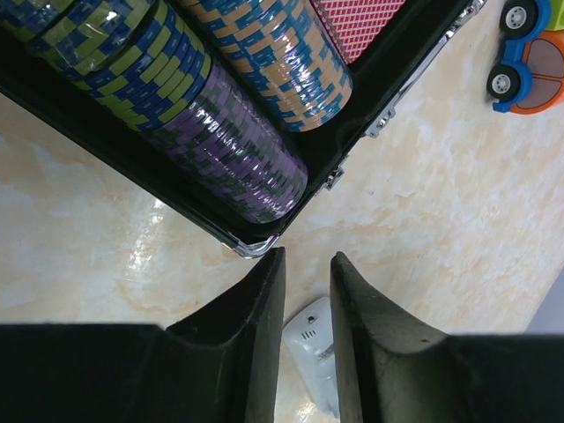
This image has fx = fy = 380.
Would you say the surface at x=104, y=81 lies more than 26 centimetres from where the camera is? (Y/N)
N.
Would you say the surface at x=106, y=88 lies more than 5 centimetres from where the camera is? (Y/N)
Y.
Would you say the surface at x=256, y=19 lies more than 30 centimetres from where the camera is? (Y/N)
N.
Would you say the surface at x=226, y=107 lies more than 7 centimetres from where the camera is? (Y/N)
Y.
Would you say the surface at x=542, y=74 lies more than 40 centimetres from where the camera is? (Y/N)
N.
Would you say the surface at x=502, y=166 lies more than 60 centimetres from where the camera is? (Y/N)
N.
